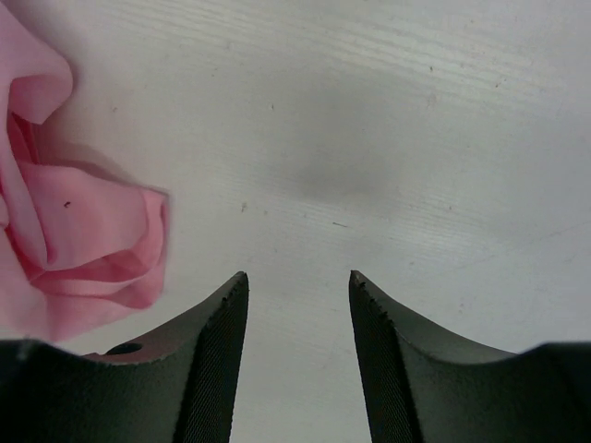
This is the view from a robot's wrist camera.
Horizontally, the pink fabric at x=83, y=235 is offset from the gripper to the left.
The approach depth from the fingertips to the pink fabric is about 6.9 cm.
